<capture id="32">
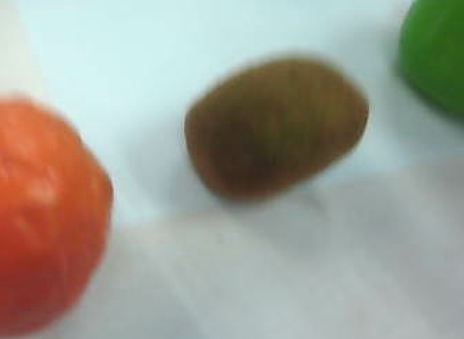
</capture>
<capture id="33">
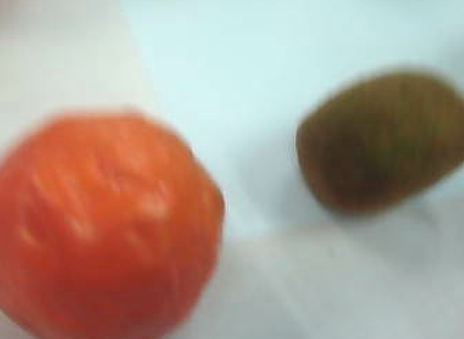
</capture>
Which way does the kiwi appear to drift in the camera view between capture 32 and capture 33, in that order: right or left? right
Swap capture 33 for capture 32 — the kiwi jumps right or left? left
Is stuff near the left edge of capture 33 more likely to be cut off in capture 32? yes
